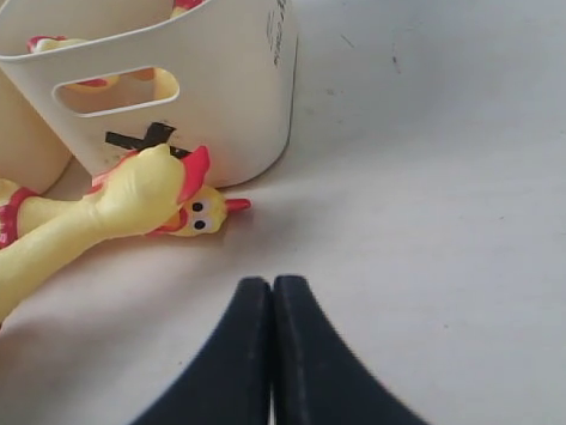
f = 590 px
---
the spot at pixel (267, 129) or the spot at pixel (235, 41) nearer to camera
spot at pixel (235, 41)

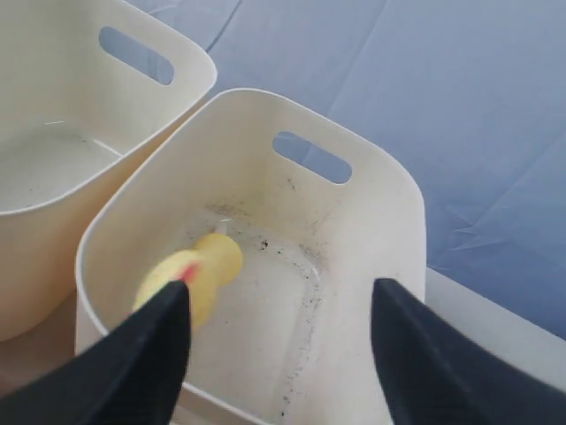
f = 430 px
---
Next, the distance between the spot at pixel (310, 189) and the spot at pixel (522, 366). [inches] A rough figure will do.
12

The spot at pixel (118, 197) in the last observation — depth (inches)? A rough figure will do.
9

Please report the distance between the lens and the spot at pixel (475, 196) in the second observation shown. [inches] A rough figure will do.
22

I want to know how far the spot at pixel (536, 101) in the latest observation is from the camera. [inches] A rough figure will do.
19

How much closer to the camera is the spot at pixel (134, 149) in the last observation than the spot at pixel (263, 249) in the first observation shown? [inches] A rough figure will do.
5

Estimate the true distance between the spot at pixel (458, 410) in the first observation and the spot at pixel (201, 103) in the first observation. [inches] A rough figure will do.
8

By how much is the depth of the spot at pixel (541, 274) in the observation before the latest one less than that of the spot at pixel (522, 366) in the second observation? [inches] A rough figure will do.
6

